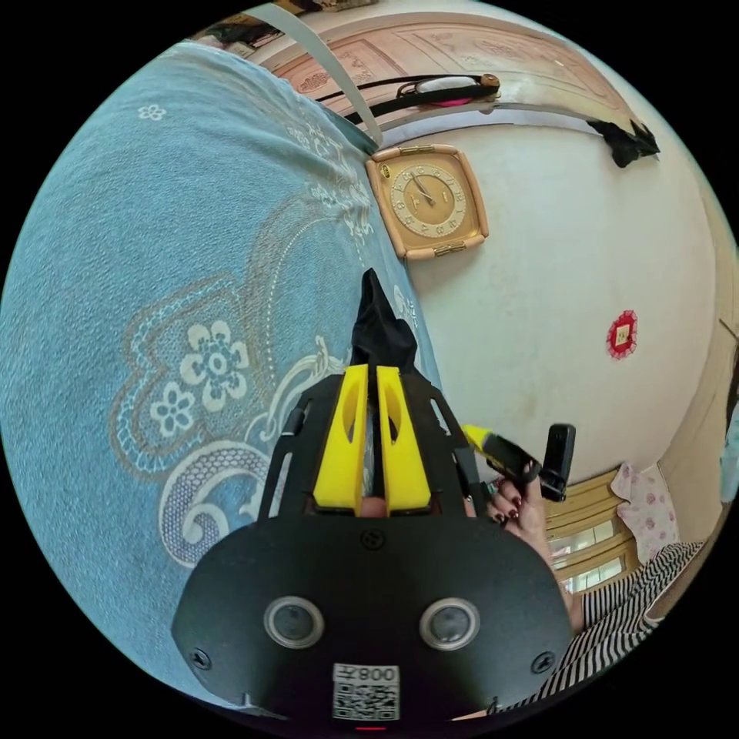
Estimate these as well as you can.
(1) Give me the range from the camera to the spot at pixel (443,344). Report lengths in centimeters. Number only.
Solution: 108.3
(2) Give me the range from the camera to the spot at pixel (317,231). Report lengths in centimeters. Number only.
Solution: 25.9
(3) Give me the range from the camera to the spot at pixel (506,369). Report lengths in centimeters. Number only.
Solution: 107.7
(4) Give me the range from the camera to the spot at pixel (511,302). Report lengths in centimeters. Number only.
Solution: 88.9
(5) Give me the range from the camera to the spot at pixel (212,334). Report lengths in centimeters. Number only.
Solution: 10.5
